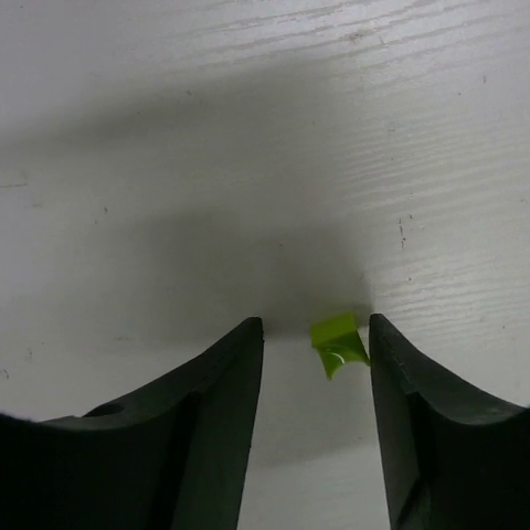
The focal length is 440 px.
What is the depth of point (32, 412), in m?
0.159
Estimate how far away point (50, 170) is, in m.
0.128
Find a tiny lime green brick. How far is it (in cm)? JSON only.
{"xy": [337, 342], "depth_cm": 14.7}
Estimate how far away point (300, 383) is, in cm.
16.4
